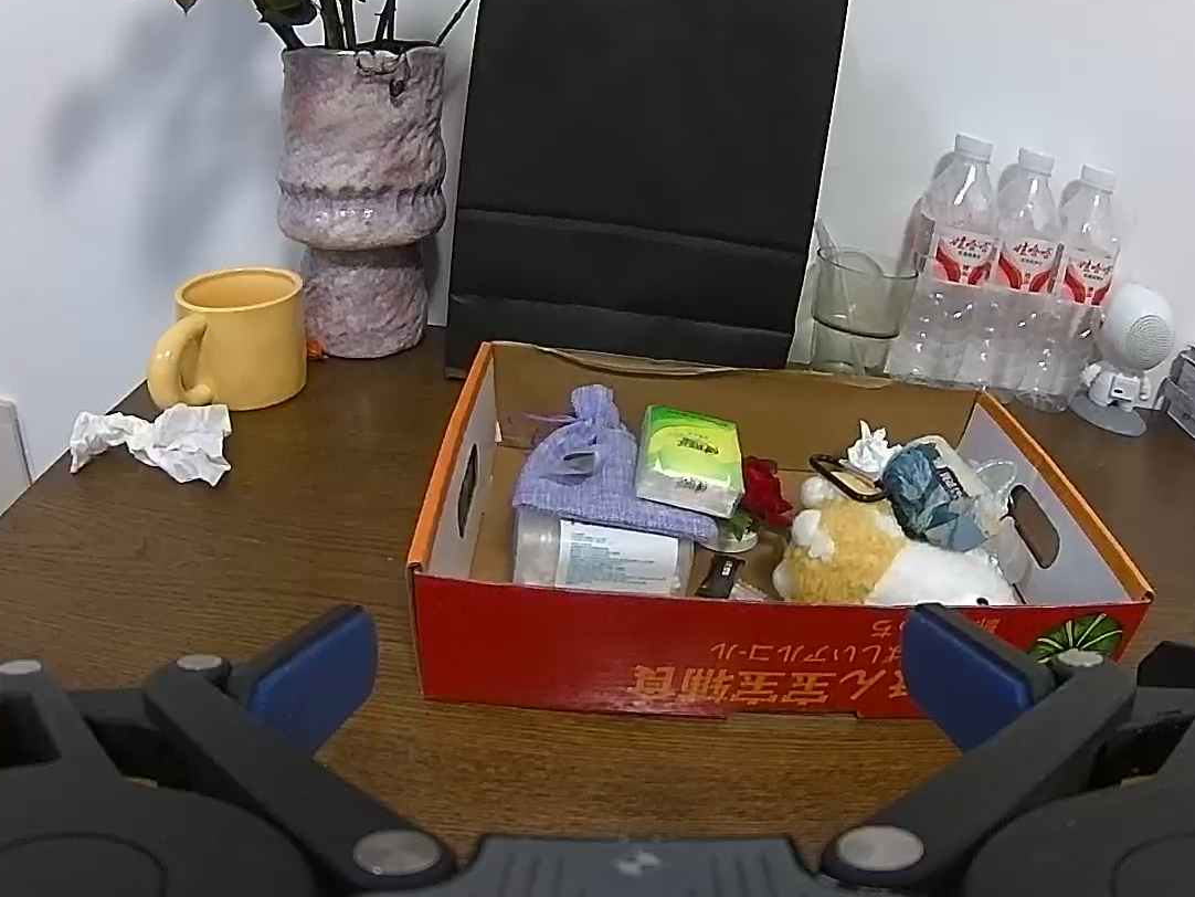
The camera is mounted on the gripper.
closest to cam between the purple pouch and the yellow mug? the purple pouch
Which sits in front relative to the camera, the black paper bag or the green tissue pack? the green tissue pack
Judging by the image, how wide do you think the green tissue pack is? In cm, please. 5.1 centimeters
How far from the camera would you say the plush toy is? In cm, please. 36.8 centimeters
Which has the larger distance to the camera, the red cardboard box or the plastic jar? the plastic jar
